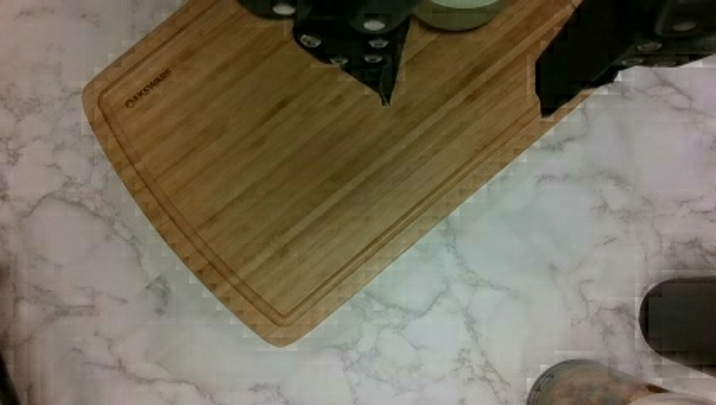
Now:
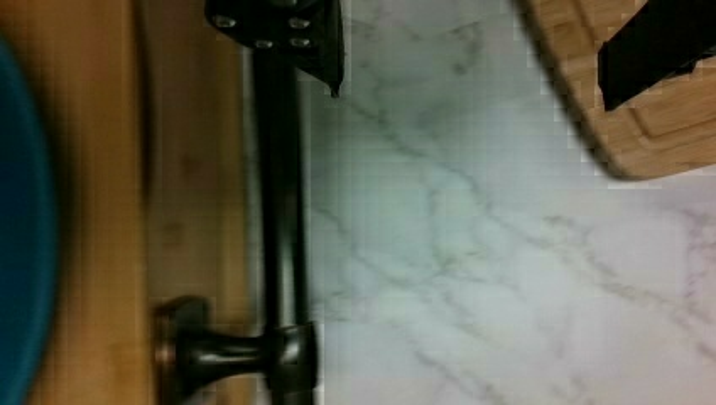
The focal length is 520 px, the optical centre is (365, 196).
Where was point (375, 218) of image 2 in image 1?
out of view
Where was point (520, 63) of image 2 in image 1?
[195, 293]
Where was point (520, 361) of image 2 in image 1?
out of view
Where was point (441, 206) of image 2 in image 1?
out of view
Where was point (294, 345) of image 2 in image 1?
out of view
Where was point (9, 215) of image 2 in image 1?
out of view
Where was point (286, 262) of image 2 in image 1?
out of view
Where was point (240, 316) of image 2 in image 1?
out of view
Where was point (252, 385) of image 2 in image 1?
out of view
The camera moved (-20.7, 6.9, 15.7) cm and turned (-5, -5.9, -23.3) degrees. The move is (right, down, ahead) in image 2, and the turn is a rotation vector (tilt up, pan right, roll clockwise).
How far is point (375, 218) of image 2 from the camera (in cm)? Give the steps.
In image 1: out of view, so can't triangulate
Depth by eye: about 31.6 cm
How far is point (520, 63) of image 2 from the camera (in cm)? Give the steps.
In image 1: (195, 293)
Lens distortion: small
Without the rotation = (195, 293) rotated by (5, 5.9, 23.3) degrees = (238, 184)
Parallax in x = 238 - 520 = -282 px
Pixels from centre = 238 - 365 = -127 px
Depth = (focal length * move right - pixels from centre * move ahead) / parallax = (520 * (-20.7) - (-127) * 15.7) / (-282) = (-10764 - (-1993.9)) / (-282) = -8770.1 / (-282) = 31.1 cm
